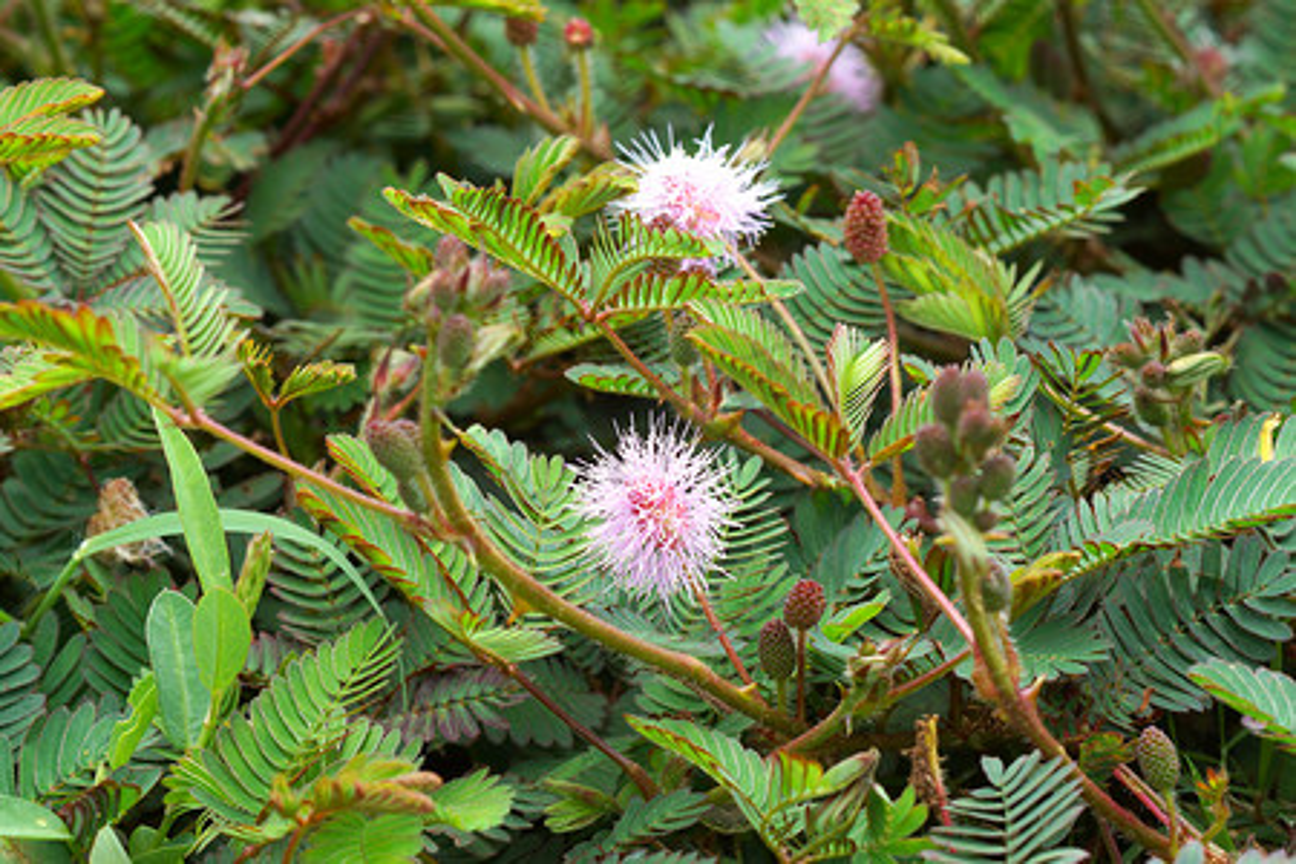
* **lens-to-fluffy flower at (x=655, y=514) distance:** 24.8 centimeters
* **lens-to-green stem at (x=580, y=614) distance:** 22.5 centimeters
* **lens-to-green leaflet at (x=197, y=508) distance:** 24.5 centimeters
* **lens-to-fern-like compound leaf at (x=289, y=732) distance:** 23.3 centimeters
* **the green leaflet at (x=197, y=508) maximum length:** 2.3 centimeters
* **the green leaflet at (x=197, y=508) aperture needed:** 0.4 centimeters
